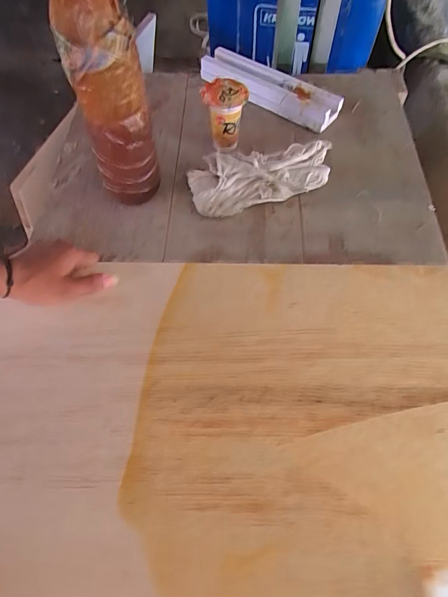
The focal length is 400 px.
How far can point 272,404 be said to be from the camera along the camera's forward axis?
0.421 meters

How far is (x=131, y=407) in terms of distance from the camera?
42.1cm

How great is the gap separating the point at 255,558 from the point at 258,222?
43.0 cm

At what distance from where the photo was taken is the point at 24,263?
0.466m

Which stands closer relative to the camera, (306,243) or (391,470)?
(391,470)

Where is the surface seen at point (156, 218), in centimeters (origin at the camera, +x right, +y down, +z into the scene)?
(-10.1, -12.1, 59.9)

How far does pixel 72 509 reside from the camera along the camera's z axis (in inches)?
14.64

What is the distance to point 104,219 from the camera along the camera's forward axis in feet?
1.983

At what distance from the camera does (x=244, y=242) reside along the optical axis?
0.597 metres

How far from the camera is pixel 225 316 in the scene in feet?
1.544

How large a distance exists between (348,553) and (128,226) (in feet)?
1.580

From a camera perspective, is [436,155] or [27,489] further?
[436,155]

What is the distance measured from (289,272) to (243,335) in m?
0.107

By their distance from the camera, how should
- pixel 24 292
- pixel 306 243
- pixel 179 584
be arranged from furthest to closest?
pixel 306 243
pixel 24 292
pixel 179 584

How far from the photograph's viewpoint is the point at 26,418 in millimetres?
414

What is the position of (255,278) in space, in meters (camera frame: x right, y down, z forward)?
(0.039, -0.025, 0.492)

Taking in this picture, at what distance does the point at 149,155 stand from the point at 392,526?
1.703 feet

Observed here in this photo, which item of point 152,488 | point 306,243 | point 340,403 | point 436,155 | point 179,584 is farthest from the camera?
point 436,155

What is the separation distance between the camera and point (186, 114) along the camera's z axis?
74.4 centimetres

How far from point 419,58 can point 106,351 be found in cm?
133.9

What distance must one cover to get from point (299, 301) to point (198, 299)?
0.121 m

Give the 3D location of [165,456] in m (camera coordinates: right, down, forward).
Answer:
(-0.057, 0.156, 0.395)
